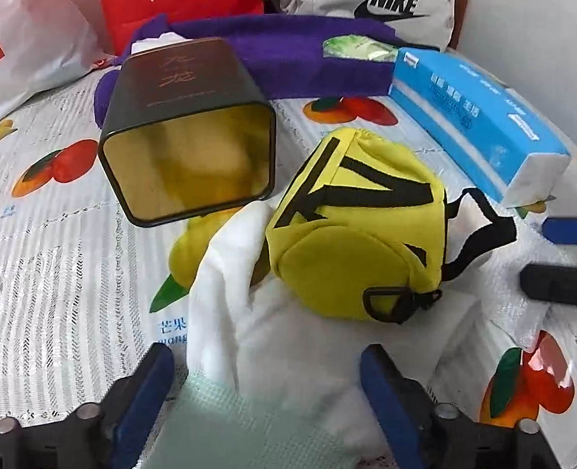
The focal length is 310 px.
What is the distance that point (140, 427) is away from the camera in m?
0.07

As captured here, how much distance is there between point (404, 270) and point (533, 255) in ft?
0.47

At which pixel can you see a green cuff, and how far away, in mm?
[249,407], 95 mm

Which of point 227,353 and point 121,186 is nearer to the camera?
point 227,353

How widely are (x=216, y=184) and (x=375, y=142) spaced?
0.288ft

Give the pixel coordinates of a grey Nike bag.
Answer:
[363,1]

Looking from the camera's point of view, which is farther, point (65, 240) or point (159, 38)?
point (159, 38)

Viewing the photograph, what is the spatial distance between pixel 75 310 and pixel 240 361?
89 millimetres

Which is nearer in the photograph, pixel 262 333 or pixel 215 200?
pixel 262 333

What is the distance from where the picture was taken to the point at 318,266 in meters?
0.11

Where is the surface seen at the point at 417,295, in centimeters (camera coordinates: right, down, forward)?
(4.8, 2.1, 10.6)

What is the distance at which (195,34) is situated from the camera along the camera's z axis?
342 mm

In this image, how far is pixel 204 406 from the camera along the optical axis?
0.09m

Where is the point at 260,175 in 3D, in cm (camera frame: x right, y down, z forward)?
(-1.4, -3.1, 16.0)

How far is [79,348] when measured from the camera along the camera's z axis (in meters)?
0.11

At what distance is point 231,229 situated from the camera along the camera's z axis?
0.459 ft

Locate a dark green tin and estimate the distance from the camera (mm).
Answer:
(191,129), 125 mm

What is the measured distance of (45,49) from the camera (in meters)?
0.24

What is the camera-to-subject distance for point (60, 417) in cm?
9.0

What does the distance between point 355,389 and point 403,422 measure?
0.03 metres
